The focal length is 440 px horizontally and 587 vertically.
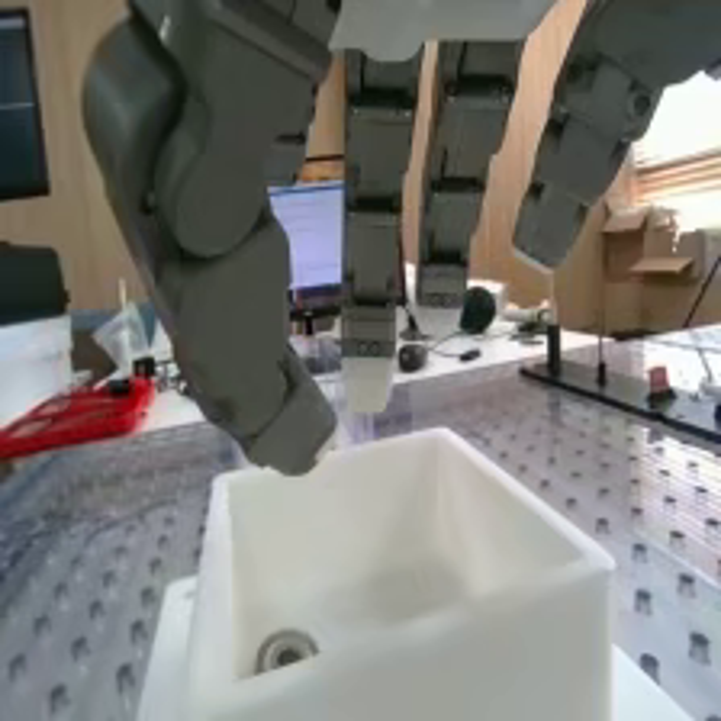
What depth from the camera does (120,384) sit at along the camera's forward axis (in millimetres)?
904

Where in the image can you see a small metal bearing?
(288, 651)

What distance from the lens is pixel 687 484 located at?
27.4 cm

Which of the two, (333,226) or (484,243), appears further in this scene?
(484,243)

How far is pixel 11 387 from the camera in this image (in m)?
0.94

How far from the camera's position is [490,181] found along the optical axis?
9.776 ft

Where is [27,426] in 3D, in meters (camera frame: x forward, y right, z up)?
(0.743, -0.574, -0.087)

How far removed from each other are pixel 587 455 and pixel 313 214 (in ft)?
3.13

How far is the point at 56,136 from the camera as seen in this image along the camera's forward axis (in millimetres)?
2376

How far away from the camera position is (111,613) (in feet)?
0.71

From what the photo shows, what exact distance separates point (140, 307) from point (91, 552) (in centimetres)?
248.1

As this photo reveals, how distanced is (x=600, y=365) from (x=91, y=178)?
2.75 metres

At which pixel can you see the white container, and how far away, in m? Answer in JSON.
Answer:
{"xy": [403, 645], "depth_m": 0.101}

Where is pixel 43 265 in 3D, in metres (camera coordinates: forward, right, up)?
(1.118, -0.823, 0.180)

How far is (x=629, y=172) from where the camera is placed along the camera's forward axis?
3.33 metres

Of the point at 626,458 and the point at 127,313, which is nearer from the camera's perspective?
the point at 626,458

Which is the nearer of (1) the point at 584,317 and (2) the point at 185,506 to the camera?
(2) the point at 185,506

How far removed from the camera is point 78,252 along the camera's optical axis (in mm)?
2442

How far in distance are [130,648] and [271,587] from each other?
0.07 m
